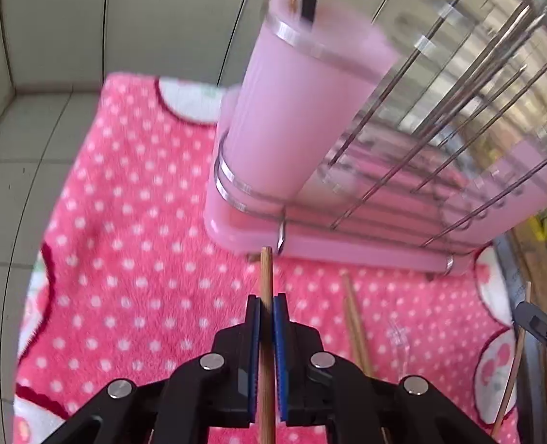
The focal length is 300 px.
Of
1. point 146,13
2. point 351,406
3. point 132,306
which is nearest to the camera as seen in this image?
point 351,406

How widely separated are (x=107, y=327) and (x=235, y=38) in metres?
0.883

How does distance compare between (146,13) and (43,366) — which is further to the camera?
(146,13)

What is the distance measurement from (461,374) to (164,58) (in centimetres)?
102.7

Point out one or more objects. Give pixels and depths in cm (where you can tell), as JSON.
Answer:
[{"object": "towel", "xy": [135, 211], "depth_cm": 20.2}, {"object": "silver wire rack", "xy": [464, 94]}, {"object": "tray", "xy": [367, 247], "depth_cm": 22.2}, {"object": "cup", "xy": [299, 104], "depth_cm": 12.2}]

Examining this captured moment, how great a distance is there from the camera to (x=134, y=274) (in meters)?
0.184

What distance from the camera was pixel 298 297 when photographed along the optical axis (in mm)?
220

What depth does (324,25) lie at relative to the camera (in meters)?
0.108

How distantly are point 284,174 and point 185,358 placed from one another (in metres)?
0.129

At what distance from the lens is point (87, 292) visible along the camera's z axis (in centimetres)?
16.3

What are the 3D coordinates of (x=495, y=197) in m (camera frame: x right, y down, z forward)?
(0.182, -0.021, 0.194)

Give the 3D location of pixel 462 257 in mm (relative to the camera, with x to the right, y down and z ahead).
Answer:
(193, 35, 259)

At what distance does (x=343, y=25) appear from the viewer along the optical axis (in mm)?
114

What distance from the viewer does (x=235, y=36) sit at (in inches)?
30.34

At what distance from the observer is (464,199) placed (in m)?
0.234

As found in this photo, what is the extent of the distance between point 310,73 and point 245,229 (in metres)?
0.114

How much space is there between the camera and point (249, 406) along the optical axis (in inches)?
2.54

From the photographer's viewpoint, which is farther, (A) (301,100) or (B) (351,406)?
(A) (301,100)
